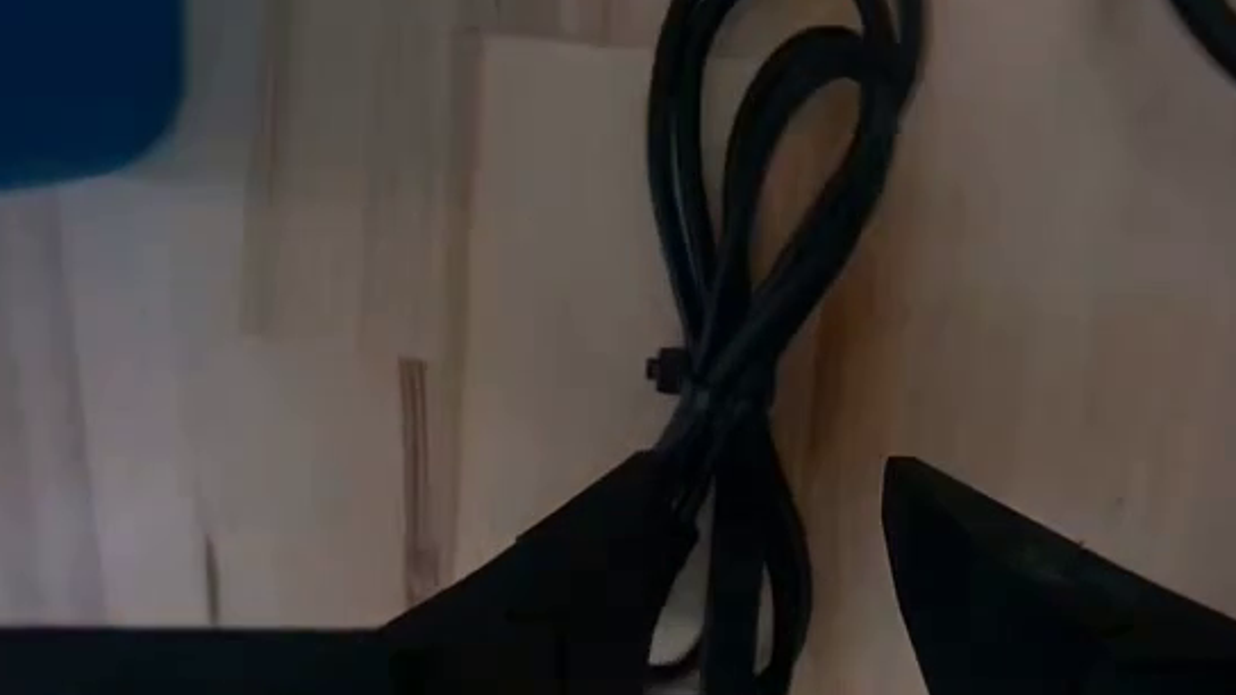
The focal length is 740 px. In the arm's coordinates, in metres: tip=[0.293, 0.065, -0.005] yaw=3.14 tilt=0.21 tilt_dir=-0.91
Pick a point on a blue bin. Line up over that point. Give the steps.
Blue bin: pixel (87, 7)
Spot straight below the gripper: (790, 483)
Gap right in the picture ≈ -0.094 m
Gap up in the picture ≈ 0.069 m
Picture right, in the arm's axes = (cos(yaw), sin(yaw)) = (cos(3.14), sin(3.14)) = (-1.000, 0.002)
Picture up, in the arm's axes = (-sin(yaw), cos(yaw)) = (-0.002, -1.000)
Move = gap right × picture right + gap up × picture up = -0.094 × (-1.000, 0.002) + 0.069 × (-0.002, -1.000) = (0.094, -0.069) m
Goal = tip + move = (0.293, 0.065) + (0.094, -0.069) = (0.387, -0.004) m
Length of the move = √(0.094² + (-0.069)²) = 0.117 m
Already lined up (within 0.02 m)? 0.117 ≥ 0.02, so no
